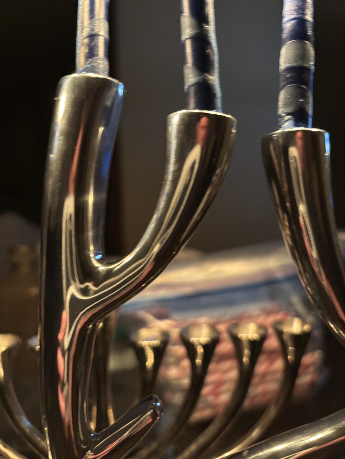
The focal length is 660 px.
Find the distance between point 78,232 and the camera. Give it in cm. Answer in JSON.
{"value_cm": 21.5}
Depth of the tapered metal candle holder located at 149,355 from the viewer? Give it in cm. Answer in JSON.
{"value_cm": 33.1}
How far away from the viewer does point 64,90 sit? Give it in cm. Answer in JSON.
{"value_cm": 21.4}
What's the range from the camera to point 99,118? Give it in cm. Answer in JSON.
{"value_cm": 21.3}
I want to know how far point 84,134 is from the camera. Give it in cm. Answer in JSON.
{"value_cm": 21.2}
